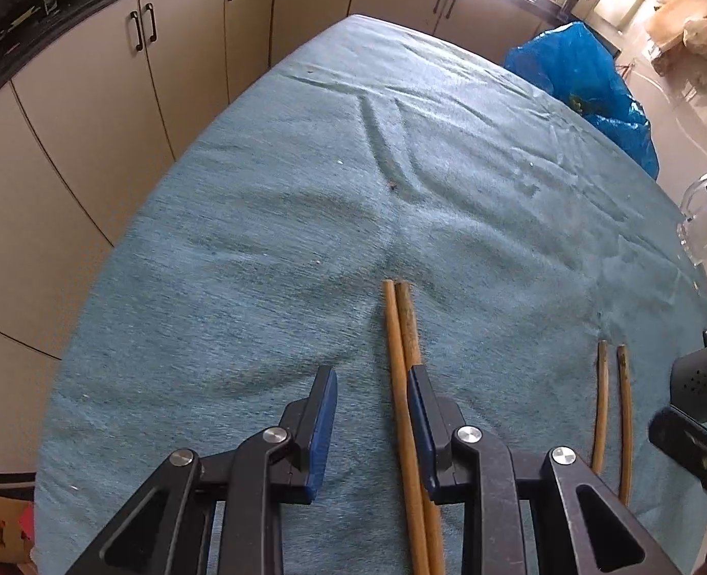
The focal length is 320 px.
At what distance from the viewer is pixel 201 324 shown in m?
0.13

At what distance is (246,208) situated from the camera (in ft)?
0.52

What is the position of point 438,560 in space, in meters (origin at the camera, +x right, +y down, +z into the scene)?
(0.037, 0.125, 0.099)

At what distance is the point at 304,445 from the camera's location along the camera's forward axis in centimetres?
7.6

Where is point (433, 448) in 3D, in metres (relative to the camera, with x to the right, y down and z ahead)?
(0.020, 0.041, 0.071)

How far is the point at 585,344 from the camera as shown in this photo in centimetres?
16.5

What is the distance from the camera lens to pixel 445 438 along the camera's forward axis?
74 mm

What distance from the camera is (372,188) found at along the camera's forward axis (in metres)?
0.18

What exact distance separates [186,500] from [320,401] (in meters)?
0.06

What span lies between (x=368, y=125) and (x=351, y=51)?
0.438 ft

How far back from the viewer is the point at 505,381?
145 millimetres

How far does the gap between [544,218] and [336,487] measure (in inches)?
8.78

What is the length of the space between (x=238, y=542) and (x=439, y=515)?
10.6cm

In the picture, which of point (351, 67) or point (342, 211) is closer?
point (342, 211)

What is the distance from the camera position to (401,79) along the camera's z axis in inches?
9.59

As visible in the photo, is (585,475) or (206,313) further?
(206,313)

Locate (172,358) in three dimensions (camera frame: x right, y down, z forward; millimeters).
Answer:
(-81, 31, 120)

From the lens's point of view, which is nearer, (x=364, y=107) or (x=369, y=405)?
(x=369, y=405)

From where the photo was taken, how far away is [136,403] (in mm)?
108

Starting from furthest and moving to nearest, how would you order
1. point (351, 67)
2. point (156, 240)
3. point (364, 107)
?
point (351, 67) → point (364, 107) → point (156, 240)

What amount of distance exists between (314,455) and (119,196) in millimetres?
1011

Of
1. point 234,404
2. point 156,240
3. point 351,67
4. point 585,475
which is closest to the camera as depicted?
point 585,475

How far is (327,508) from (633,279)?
0.31 metres
